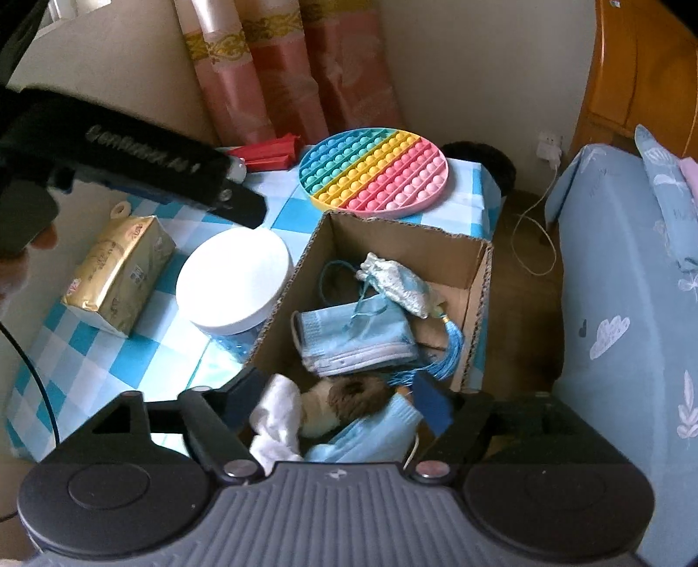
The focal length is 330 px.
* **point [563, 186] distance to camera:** 740 millimetres
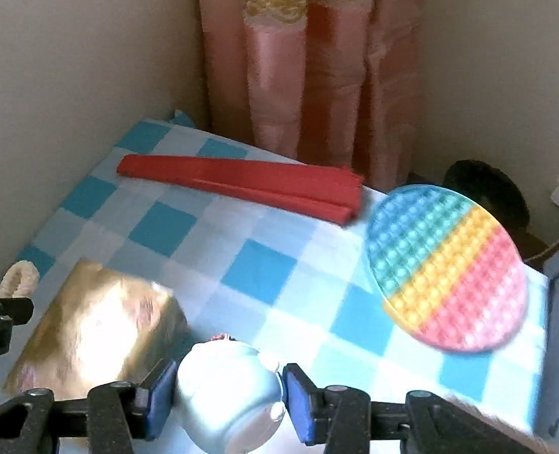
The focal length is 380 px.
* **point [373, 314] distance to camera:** 328 millimetres
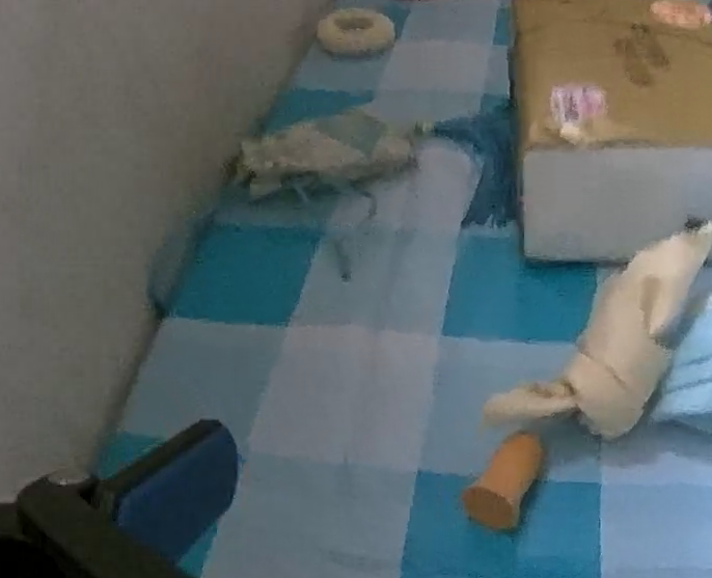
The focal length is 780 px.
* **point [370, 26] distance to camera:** 432 millimetres
